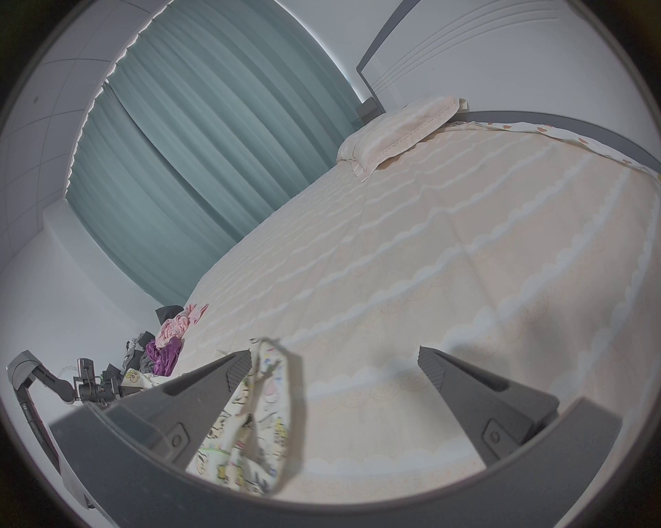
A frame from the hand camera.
Query: In this picture, how far from the camera is point x=274, y=405?
Options: 255 millimeters | 391 millimeters | 166 millimeters
Result: 166 millimeters
Query: Q: distance between point x=431, y=338 and point x=274, y=405?
Options: 56 millimeters | 181 millimeters | 100 millimeters
Result: 181 millimeters
Query: Quick one: depth of point x=431, y=338?
Options: 76 millimeters | 43 millimeters | 132 millimeters | 230 millimeters
Result: 132 millimeters
Query: Is point x=296, y=151 in excess of 650 millimeters from the lens?
Options: No | Yes
Result: Yes
